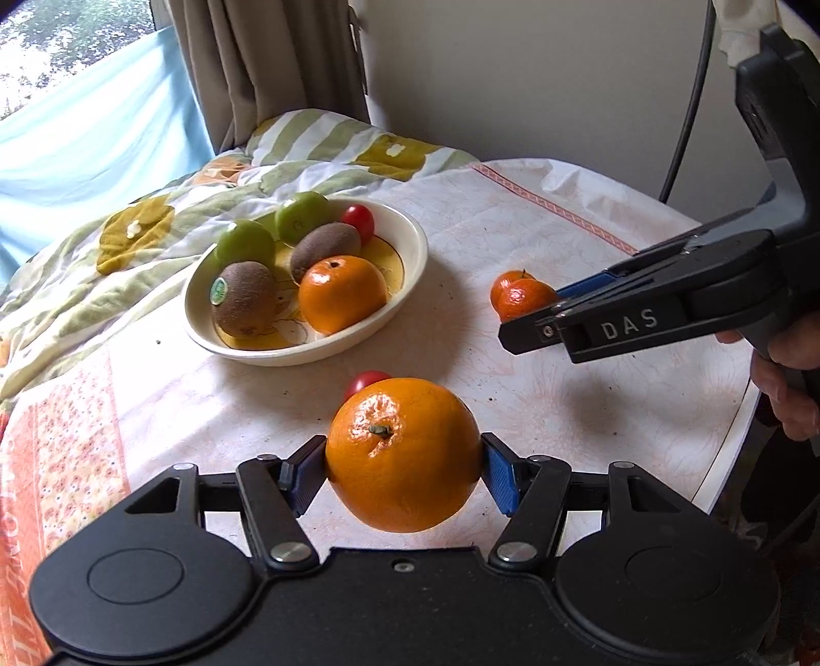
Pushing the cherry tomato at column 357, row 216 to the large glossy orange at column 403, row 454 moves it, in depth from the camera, closer
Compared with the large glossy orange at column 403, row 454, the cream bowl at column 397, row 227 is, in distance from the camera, farther.
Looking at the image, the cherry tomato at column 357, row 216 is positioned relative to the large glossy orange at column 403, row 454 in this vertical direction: up.
